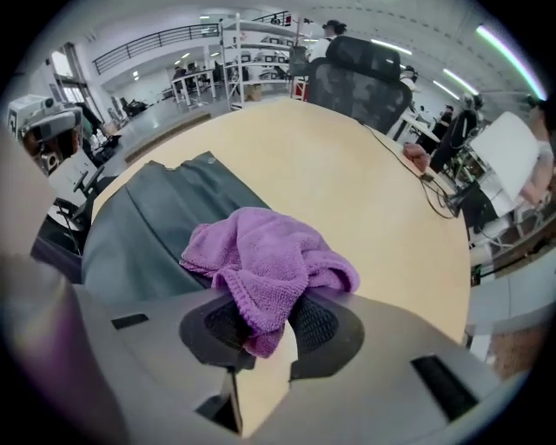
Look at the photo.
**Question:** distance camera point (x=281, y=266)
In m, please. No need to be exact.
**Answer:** 0.09 m.

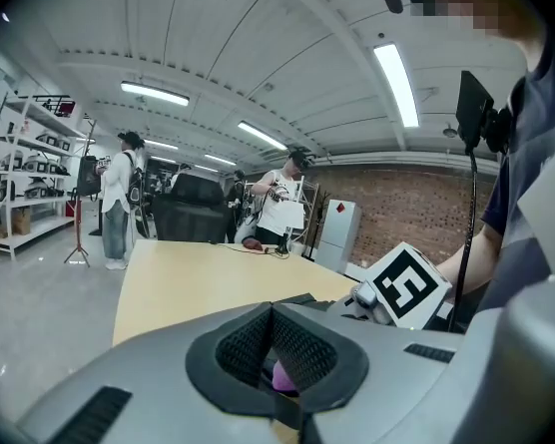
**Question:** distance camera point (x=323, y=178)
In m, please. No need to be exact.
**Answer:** 3.83 m.

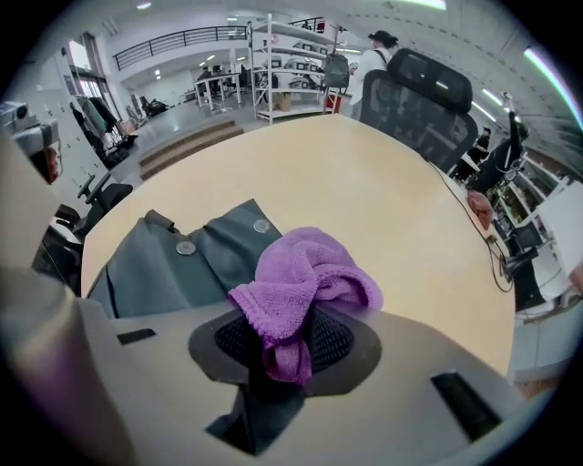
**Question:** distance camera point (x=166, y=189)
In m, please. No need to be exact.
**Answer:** 0.21 m.

